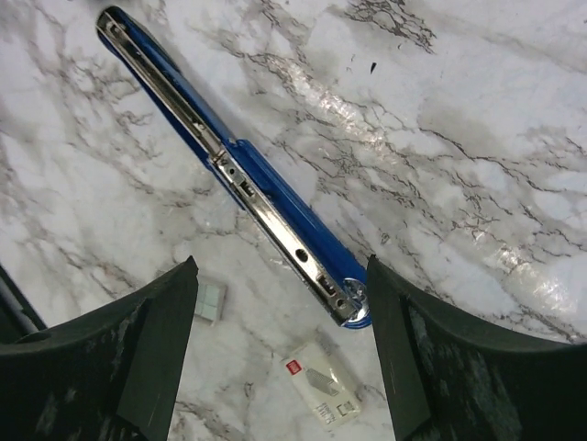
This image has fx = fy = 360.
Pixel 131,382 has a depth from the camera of 9.0 cm.
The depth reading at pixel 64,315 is 32.2 cm.
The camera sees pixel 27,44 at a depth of 31.8 cm.
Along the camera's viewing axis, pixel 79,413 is 6.9 cm out.
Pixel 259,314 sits 26.3 cm from the camera.
